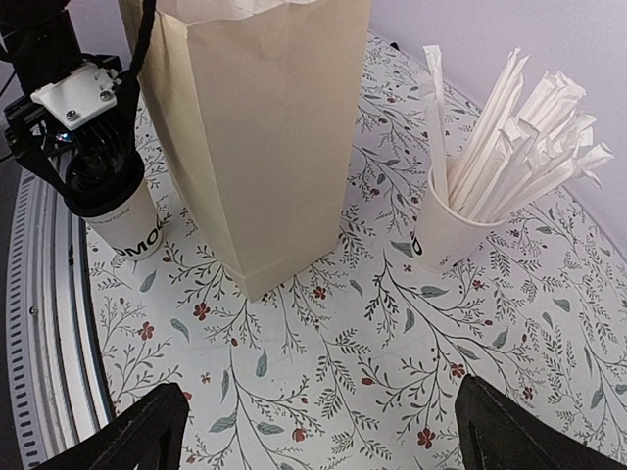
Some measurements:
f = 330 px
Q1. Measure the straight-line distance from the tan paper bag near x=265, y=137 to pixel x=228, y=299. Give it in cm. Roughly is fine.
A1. 20 centimetres.

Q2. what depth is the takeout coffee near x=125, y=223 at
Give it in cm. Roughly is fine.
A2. 29 centimetres.

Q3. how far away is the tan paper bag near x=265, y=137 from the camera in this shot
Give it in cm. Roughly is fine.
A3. 18 centimetres.

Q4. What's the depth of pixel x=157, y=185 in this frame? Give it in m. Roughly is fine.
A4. 0.42 metres.

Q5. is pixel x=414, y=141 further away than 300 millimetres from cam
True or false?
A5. True.

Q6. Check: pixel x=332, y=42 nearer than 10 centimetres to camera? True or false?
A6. False.

